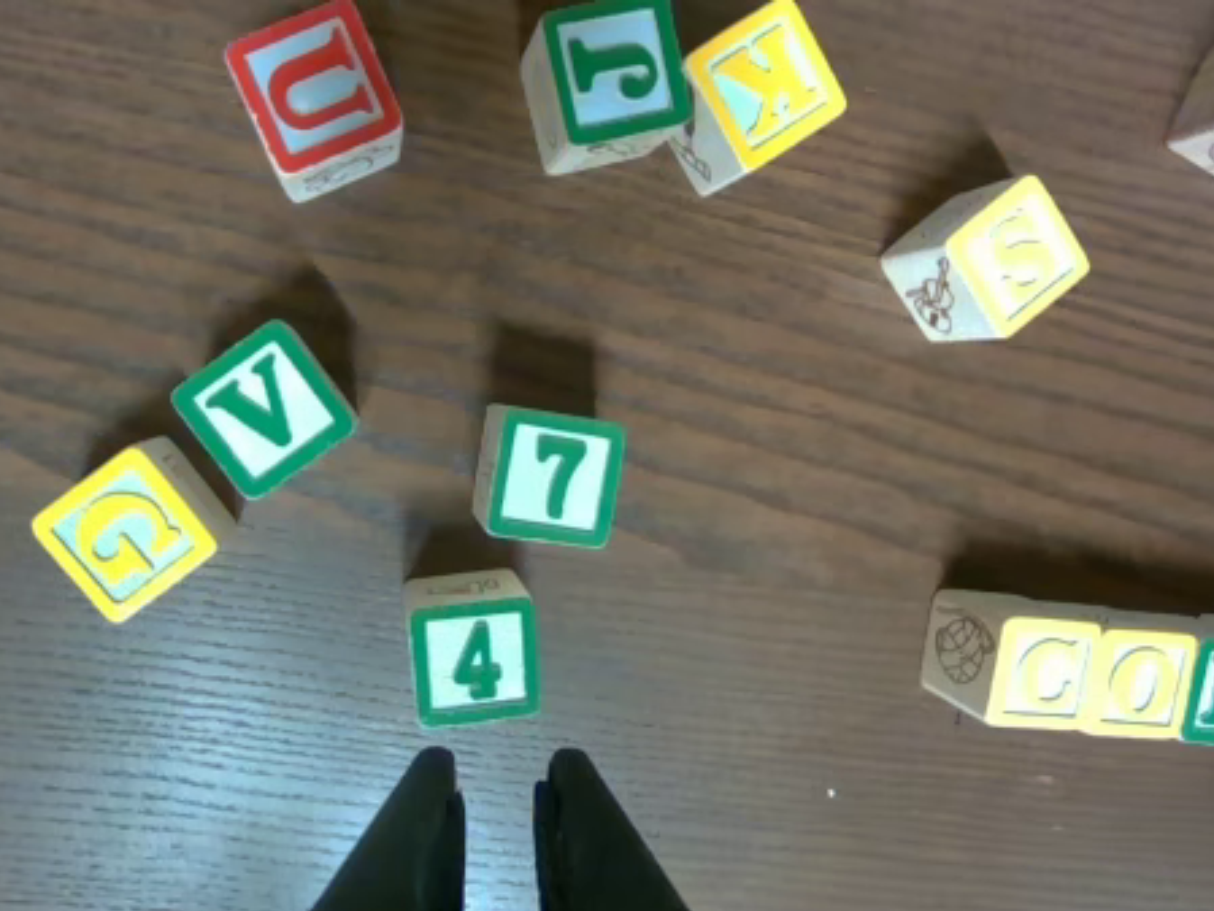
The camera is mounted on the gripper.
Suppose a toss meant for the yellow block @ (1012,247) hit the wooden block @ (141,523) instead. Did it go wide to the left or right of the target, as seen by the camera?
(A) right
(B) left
B
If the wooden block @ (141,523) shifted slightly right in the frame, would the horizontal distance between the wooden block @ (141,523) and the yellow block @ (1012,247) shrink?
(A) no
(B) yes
B
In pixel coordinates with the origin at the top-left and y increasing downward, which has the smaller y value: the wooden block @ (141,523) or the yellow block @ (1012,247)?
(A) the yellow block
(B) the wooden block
A
